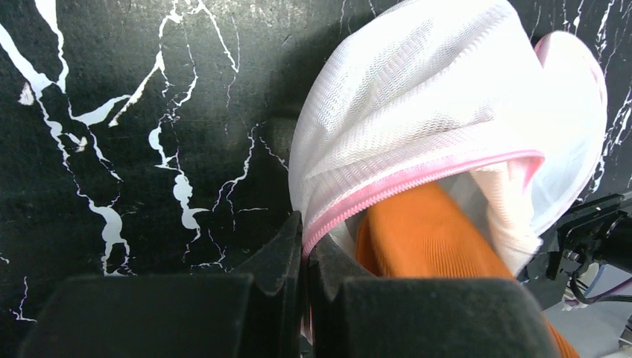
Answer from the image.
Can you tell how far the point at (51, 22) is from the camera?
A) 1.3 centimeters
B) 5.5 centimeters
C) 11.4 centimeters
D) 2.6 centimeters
C)
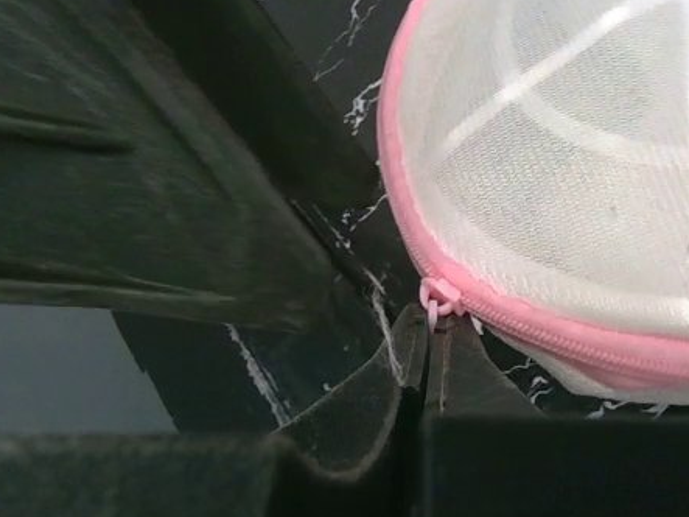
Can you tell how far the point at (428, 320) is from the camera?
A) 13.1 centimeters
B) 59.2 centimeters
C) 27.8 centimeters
A)
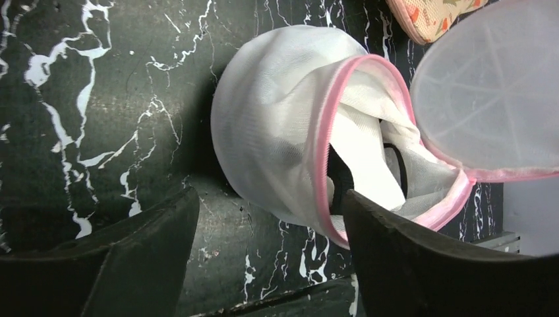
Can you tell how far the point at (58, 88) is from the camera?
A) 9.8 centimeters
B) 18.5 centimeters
B)
